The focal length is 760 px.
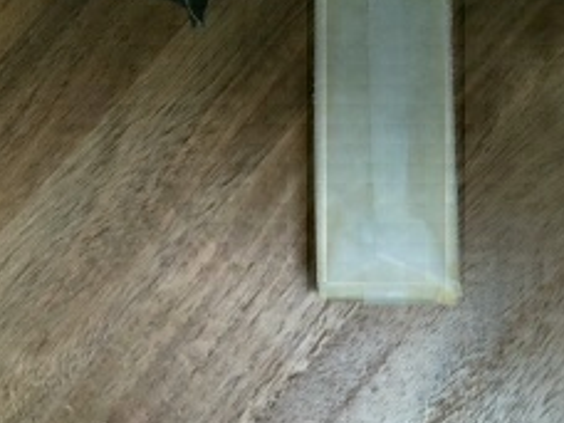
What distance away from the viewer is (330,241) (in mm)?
194

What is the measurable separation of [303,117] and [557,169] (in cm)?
6.8

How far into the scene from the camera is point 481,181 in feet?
0.668

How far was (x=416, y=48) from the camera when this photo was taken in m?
0.196

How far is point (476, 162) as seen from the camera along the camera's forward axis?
0.204 m

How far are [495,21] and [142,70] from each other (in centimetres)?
9.7

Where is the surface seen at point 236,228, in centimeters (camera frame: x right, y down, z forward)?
(-1.2, 0.5, 20.6)

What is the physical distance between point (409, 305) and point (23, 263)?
105mm

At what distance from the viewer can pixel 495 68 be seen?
20.6cm

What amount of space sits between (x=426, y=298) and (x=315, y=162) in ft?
0.145

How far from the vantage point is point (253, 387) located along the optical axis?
20.3 centimetres

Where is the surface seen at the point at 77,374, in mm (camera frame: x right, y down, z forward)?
(-55, 44, 205)

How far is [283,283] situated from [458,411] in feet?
0.180

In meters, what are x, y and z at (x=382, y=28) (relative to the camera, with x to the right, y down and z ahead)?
(0.026, -0.047, 0.197)

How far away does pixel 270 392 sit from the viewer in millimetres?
203

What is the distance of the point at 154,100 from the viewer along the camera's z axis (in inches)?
8.26

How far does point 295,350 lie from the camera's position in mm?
203

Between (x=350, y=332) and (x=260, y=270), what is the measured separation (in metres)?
0.028
